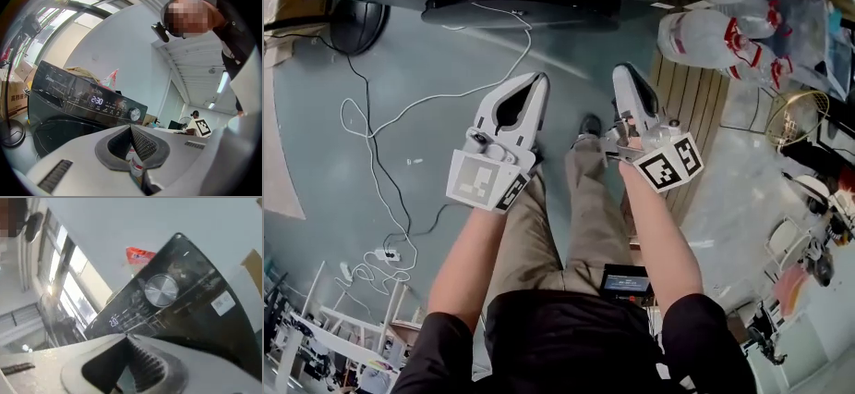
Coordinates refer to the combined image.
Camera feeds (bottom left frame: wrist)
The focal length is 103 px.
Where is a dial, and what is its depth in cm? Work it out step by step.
Position in the image: (161, 290)
Edges: (151, 277), (171, 302)
Size in the image = sqrt((171 - 151)^2 + (302 - 277)^2) = 32 px
True size ≈ 6.5 cm
Depth = focal length * true size / size in the image = 103 * 6.5 / 32 = 20.9 cm
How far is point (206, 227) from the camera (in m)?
0.65
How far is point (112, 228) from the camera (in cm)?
107.2
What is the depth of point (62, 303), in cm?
304.0
